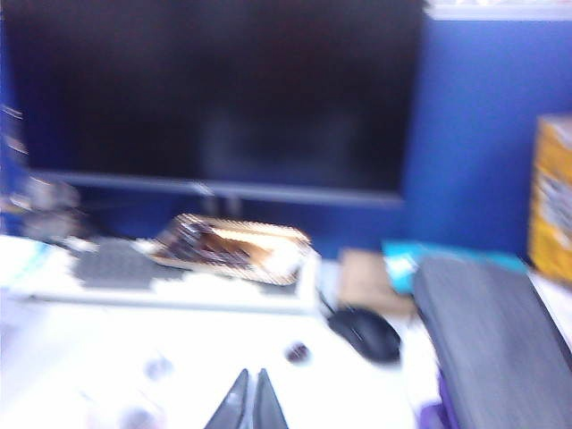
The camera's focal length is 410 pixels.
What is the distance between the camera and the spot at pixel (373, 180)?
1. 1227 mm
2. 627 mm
2
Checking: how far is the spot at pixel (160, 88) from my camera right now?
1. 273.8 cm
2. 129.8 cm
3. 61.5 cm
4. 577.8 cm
3
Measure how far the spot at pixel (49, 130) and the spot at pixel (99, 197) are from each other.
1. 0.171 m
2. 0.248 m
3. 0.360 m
1
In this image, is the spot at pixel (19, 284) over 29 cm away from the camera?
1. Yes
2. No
1
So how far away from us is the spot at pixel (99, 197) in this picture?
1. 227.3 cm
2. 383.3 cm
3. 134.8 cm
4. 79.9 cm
4
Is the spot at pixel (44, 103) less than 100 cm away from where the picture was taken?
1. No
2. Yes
2
